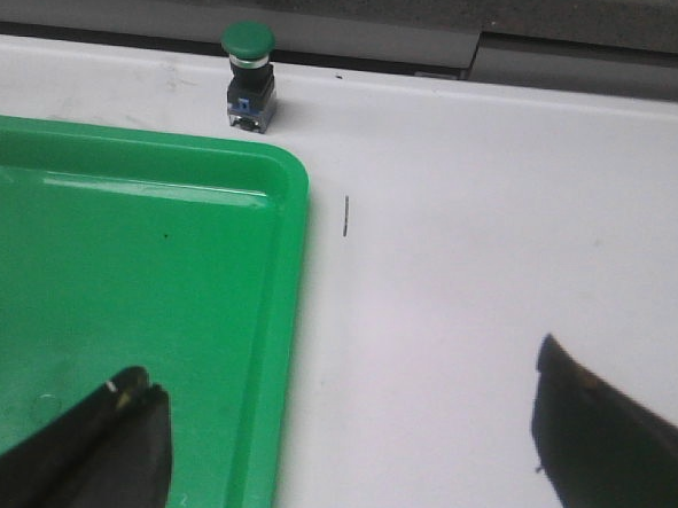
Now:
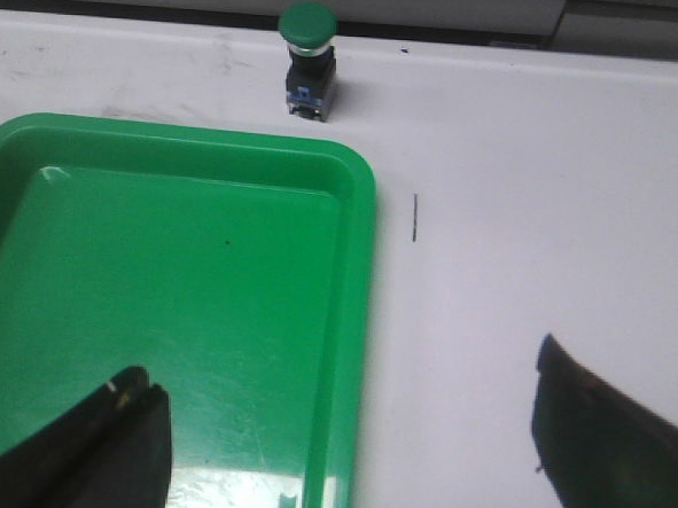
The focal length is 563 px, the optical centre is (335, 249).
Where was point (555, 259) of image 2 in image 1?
[474, 253]
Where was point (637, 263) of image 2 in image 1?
[546, 256]
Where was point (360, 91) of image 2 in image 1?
[298, 109]
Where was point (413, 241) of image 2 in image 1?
[344, 236]
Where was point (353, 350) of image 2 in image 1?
[285, 325]
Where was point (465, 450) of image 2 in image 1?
[391, 421]
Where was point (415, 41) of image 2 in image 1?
[349, 70]
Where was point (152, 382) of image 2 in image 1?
on the gripper
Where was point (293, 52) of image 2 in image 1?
[234, 64]
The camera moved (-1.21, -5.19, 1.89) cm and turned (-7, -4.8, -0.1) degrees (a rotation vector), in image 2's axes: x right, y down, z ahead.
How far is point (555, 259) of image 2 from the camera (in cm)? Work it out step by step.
Match in image 1: (474, 253)
Lens distortion: small
Corrected for the turn = (474, 253) rotated by (7, 4.8, 0.1) degrees = (526, 183)
Disparity in y = 183 - 259 = -76 px
Pixels from centre = 183 - 249 = -66 px
Depth = (focal length * move down - pixels from centre * move ahead) / disparity = (563 * (-5.19) - (-66) * 1.89) / (-76) = (-2921.97 - (-124.74)) / (-76) = -2797.23 / (-76) = 36.8 cm
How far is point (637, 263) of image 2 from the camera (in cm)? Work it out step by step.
Match in image 1: (546, 256)
Lens distortion: small
Corrected for the turn = (546, 256) rotated by (7, 4.8, 0.1) degrees = (603, 186)
Disparity in y = 186 - 263 = -77 px
Pixels from centre = 186 - 249 = -63 px
Depth = (focal length * move down - pixels from centre * move ahead) / disparity = (563 * (-5.19) - (-63) * 1.89) / (-77) = (-2921.97 - (-119.07)) / (-77) = -2802.9 / (-77) = 36.4 cm
